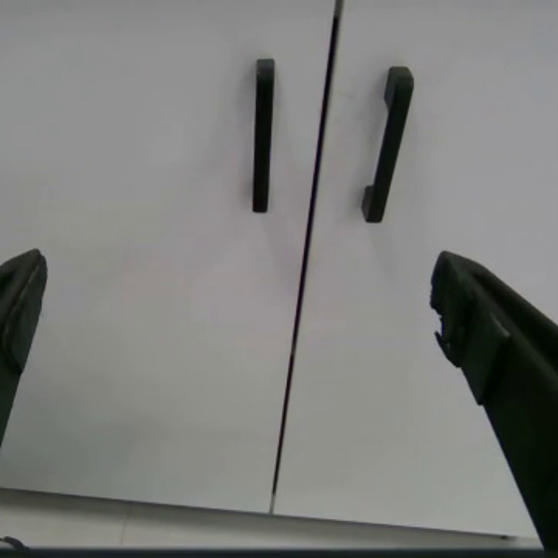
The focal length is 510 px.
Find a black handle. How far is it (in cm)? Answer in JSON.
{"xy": [400, 76], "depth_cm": 32.6}
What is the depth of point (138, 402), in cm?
58.4
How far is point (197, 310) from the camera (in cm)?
48.7
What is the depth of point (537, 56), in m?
0.32
